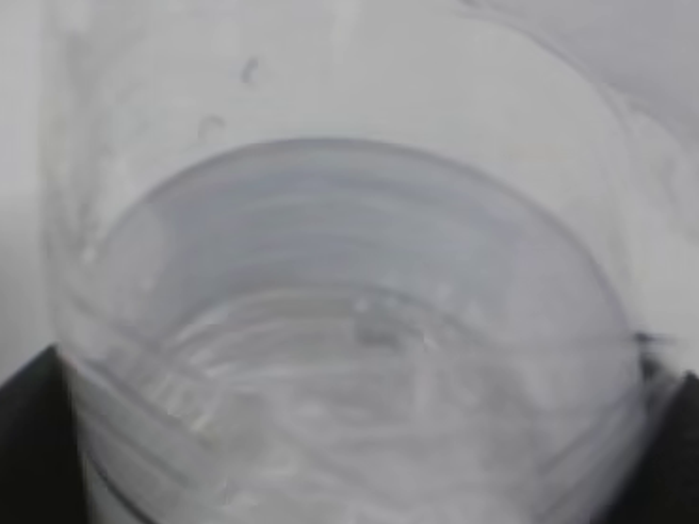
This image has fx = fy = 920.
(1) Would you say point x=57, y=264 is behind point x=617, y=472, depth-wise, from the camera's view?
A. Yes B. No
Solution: A.
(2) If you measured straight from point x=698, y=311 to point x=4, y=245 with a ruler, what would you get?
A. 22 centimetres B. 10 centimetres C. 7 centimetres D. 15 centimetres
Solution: A.
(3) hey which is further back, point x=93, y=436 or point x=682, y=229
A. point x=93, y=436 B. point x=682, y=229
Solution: B.
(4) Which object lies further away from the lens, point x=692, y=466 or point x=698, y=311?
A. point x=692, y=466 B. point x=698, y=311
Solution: B.
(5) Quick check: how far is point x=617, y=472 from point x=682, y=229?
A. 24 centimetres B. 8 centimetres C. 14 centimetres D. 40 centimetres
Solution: A.
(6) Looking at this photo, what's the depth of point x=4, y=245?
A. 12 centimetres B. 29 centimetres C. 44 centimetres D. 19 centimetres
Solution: B.
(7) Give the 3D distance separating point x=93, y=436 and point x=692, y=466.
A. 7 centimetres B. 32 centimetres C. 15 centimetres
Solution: A.
